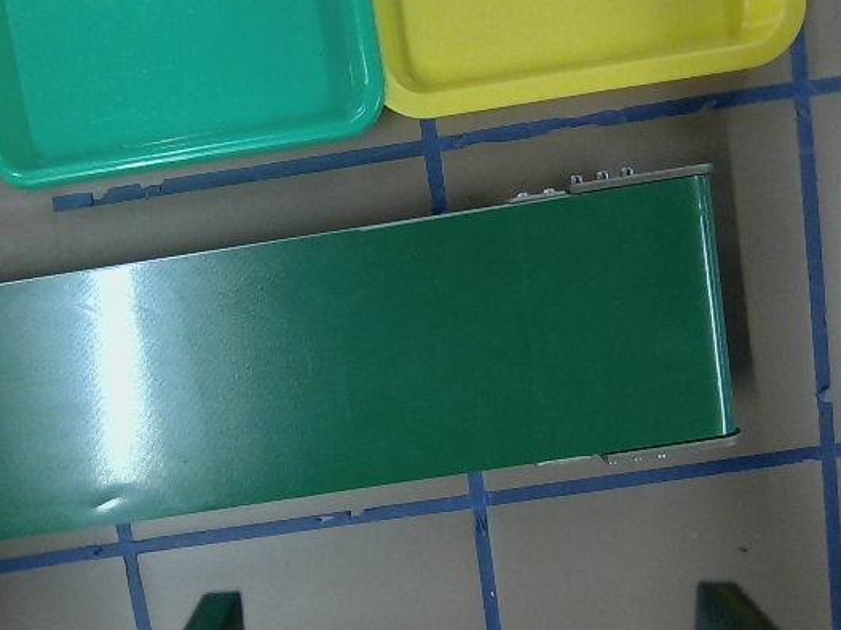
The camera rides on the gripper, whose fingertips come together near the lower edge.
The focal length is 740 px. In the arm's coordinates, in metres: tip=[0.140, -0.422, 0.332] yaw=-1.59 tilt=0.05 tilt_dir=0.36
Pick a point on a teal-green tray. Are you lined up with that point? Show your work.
Teal-green tray: at (114, 64)
Spot straight below the gripper: (441, 407)
Error right in the picture ≈ -0.202 m
Error up in the picture ≈ 0.213 m
Picture right, in the arm's axes = (cos(yaw), sin(yaw)) = (cos(-1.59), sin(-1.59)) = (-0.019, -1.000)
Picture up, in the arm's axes = (-sin(yaw), cos(yaw)) = (1.000, -0.019)
Move = error right · picture right + error up · picture up = -0.202 · (-0.019, -1.000) + 0.213 · (1.000, -0.019) = (0.217, 0.198) m
New position = tip + move = (0.140, -0.422) + (0.217, 0.198) = (0.357, -0.224) m
Length of the move = √(0.217² + 0.198²) = 0.294 m
Lined up (within 0.02 m)? 0.294 ≥ 0.02, so no
